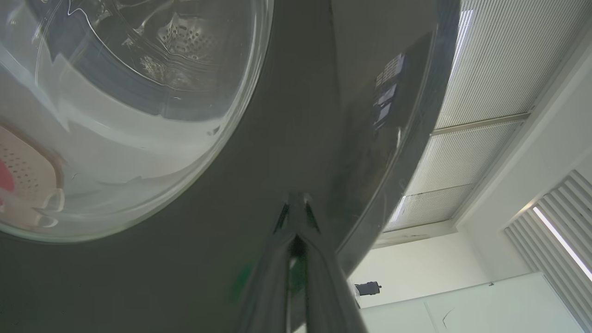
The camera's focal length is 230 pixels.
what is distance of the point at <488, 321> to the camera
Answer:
I'd estimate 114.1cm.
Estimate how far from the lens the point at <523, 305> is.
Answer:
Maybe 115.1cm.
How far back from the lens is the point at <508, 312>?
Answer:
114.5cm from the camera.
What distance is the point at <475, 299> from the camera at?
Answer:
About 122.0cm.
